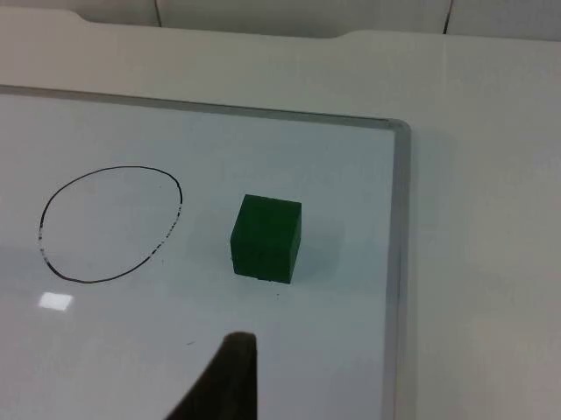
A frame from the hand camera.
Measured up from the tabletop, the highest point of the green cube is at 5.2 centimeters.
